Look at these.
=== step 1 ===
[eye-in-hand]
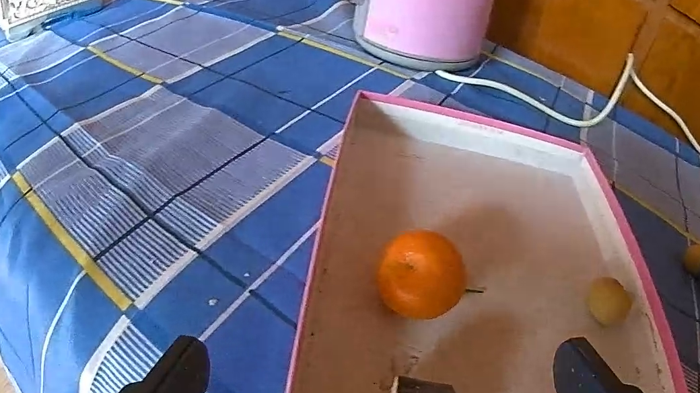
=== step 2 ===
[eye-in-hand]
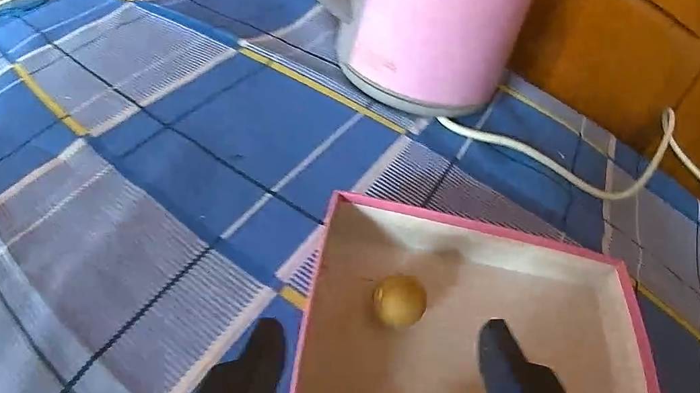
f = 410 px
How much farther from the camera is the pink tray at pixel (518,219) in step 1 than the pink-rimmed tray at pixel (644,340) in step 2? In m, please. 0.065 meters
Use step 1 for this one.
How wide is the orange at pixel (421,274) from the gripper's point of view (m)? 0.041 meters
